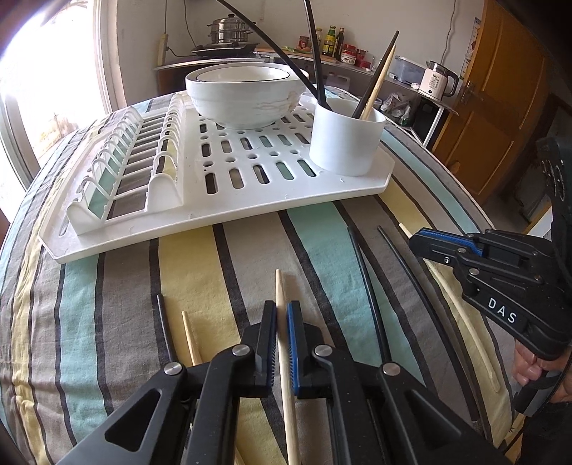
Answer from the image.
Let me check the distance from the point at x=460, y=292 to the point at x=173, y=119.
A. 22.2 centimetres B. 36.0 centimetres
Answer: B
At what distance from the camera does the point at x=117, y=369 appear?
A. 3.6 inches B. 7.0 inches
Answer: A
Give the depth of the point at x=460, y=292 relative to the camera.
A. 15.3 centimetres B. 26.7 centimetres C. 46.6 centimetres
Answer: A
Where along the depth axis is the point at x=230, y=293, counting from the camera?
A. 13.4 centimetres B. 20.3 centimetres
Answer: A
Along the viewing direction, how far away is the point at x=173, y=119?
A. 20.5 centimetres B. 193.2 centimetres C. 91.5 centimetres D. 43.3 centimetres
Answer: A
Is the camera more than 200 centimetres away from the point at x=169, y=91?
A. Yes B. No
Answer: B
